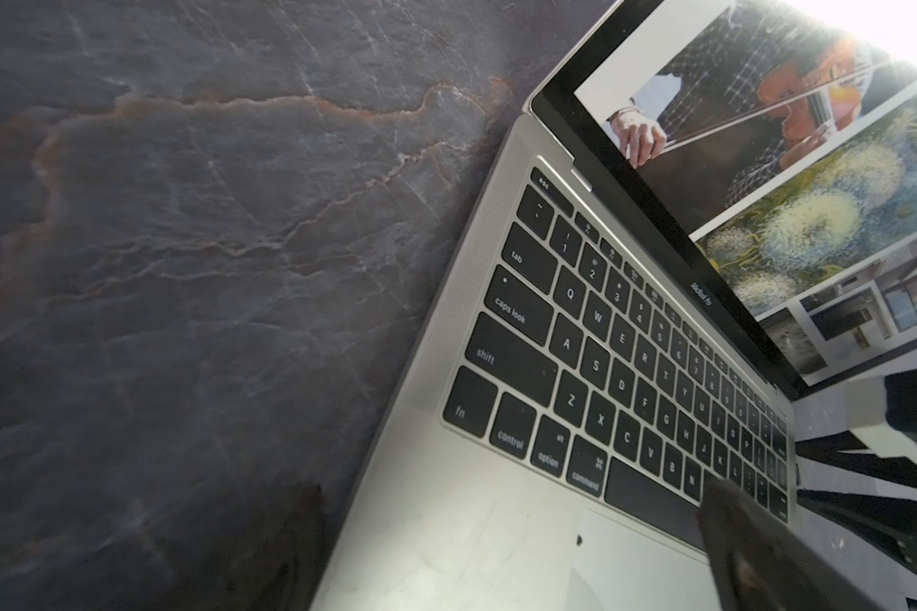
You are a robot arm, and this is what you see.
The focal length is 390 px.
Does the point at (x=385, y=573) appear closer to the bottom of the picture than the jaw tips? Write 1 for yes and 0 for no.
1

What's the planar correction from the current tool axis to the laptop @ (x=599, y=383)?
0.041 meters right / 0.023 meters down

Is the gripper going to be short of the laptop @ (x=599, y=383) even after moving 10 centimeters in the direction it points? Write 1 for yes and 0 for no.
0

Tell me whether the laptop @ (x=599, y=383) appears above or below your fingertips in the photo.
above

